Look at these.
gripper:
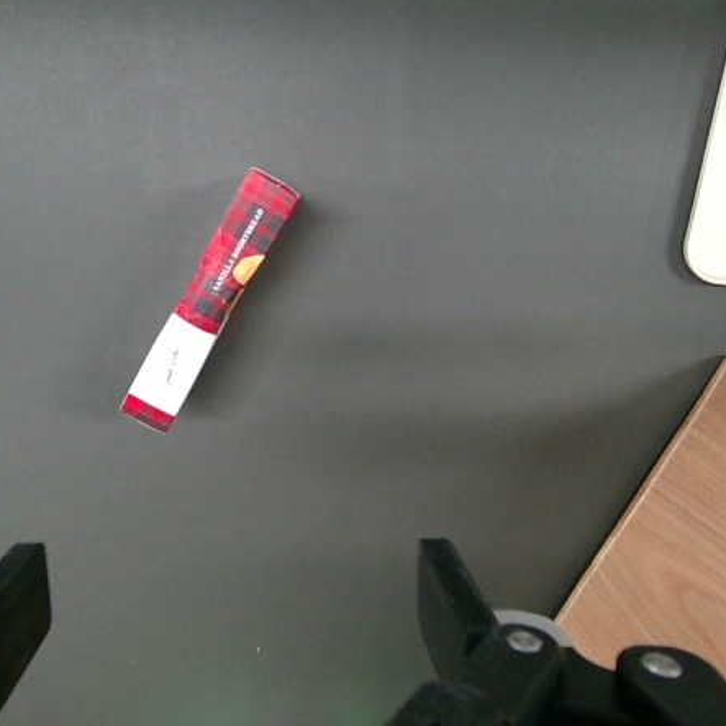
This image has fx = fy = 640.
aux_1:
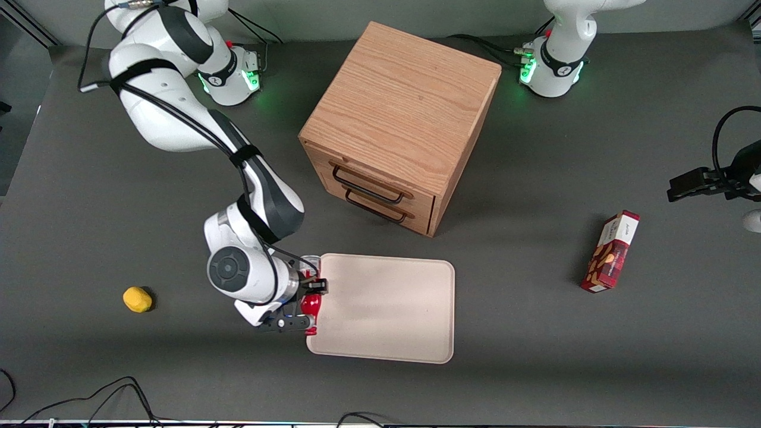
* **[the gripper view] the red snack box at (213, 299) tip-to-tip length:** 221 mm
